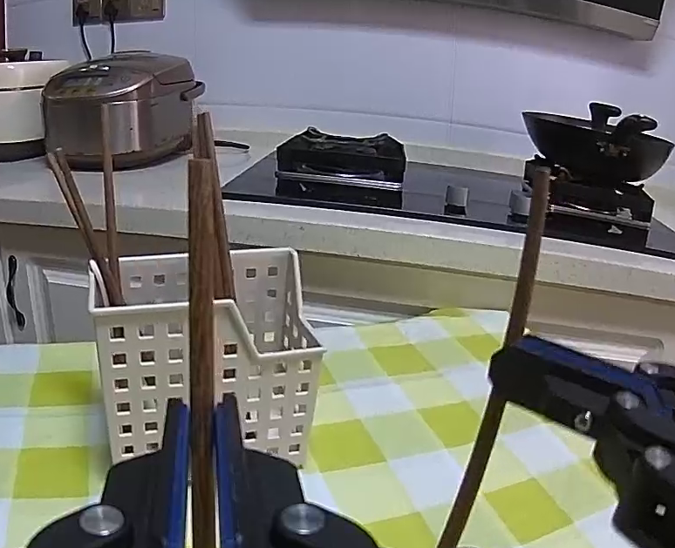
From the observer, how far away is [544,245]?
68.0 cm

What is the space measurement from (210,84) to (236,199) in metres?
0.59

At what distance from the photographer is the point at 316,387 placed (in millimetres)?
358

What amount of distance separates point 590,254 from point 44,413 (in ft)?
2.18

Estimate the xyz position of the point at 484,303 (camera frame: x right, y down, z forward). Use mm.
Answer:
(198, 38, 702)

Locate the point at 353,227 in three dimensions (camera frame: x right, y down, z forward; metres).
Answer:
(0.021, -0.056, 0.665)

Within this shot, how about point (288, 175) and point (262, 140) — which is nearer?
point (288, 175)

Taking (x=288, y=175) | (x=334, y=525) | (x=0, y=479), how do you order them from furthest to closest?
(x=288, y=175), (x=0, y=479), (x=334, y=525)

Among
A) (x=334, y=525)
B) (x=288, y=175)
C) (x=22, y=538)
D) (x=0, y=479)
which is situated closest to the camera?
(x=334, y=525)

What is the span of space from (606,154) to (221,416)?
2.810 feet

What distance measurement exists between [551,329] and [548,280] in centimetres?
8.3

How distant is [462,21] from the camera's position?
43.19 inches

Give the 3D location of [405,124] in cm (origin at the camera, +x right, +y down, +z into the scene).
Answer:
(16.4, -33.7, 119.5)

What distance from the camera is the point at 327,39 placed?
1.14 meters

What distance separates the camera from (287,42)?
115.0cm

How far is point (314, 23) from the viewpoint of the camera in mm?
1128

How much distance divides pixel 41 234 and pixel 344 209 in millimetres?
460

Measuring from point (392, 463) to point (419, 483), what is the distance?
1.21 inches

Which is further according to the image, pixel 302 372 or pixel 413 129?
pixel 413 129

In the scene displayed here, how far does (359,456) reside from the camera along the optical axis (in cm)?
41.2

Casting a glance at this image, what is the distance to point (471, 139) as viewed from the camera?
3.917 ft

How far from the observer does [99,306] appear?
0.31 metres

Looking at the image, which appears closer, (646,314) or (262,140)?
(646,314)
